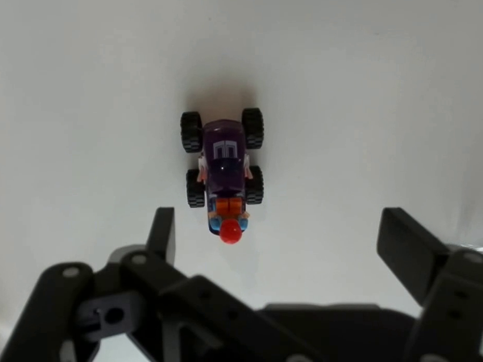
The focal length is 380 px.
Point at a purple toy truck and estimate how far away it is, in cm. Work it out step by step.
Location: (224, 183)
Opposite edges: (221, 119), (229, 243)
Size in the image = sqrt((229 - 221)^2 + (243 - 119)^2) = 124 px
Real size ≈ 7.6 cm
Depth = focal length * real size / size in the image = 380 * 7.6 / 124 = 23.3 cm
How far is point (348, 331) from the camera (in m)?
0.09
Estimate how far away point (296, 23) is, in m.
0.25
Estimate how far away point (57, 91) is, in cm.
26.0
